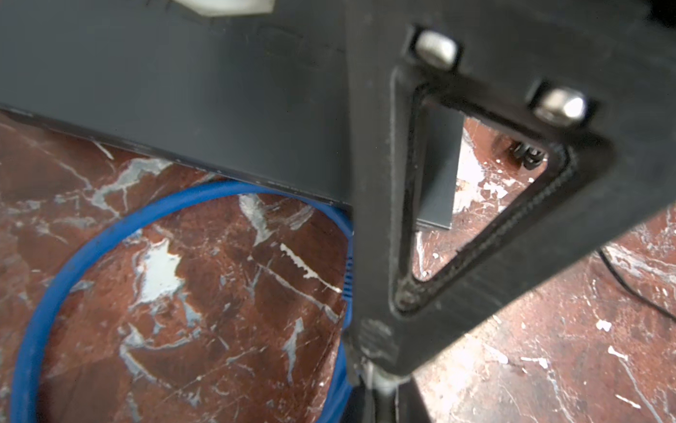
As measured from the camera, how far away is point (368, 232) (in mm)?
68

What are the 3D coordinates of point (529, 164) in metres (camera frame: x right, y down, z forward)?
(0.097, -0.022, 0.151)

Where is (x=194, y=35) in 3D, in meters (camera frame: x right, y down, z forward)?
(-0.051, -0.060, 0.128)

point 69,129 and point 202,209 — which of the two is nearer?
point 69,129

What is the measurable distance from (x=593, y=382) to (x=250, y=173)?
0.596 ft

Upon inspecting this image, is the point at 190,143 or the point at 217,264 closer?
the point at 190,143

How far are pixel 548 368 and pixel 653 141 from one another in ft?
0.471

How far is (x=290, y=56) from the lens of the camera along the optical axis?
0.427 feet

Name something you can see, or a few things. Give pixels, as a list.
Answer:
- blue cable [40, 322]

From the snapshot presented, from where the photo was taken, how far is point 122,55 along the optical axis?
12.2 centimetres

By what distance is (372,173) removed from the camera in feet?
0.205

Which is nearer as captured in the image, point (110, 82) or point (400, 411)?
point (400, 411)

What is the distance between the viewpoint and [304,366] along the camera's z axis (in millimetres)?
134

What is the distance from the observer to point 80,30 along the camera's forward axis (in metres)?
0.123

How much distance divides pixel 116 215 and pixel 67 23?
2.45 inches

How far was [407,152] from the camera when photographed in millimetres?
62

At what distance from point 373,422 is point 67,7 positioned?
0.514 feet

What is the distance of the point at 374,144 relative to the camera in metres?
0.060
